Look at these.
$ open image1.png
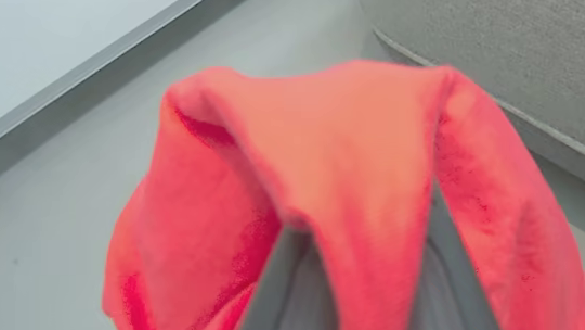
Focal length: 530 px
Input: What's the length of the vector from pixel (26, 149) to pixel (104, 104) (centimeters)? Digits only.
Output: 9.4
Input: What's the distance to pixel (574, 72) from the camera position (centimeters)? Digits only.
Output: 34.6
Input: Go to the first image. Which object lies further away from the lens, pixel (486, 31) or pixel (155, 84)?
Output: pixel (155, 84)
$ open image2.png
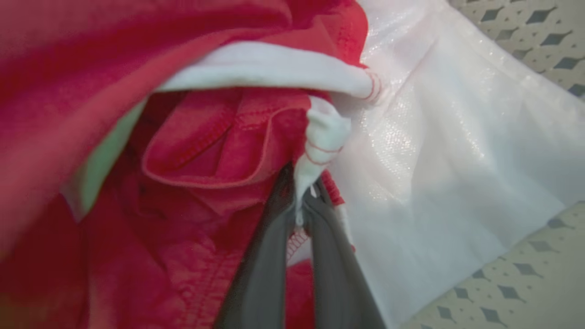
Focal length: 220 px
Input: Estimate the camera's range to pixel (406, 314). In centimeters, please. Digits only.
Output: 11.3
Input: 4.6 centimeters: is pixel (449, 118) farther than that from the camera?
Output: yes
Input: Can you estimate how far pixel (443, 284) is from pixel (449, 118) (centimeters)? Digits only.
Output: 8.4
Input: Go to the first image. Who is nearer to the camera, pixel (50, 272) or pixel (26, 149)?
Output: pixel (50, 272)
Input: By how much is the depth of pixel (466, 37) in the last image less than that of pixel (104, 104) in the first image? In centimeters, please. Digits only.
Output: 53.0
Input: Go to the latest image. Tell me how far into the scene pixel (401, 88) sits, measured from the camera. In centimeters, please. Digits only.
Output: 11.4
